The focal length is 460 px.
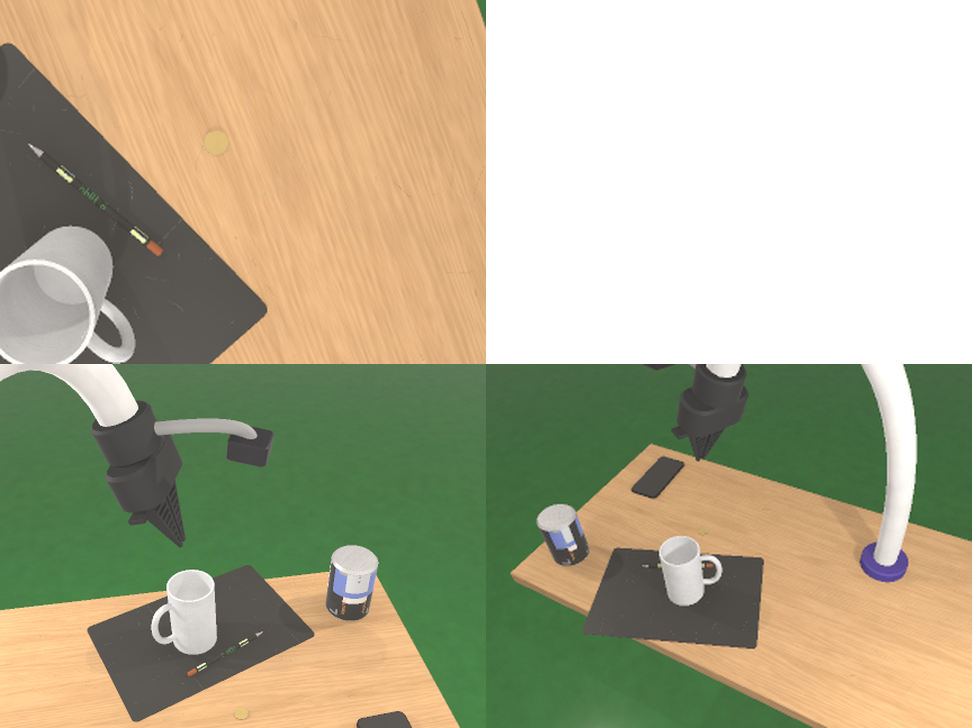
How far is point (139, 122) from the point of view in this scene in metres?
0.37

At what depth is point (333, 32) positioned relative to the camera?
0.40 metres

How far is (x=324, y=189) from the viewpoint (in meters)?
0.41

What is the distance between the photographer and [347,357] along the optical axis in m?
0.42

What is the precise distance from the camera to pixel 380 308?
42.3 centimetres
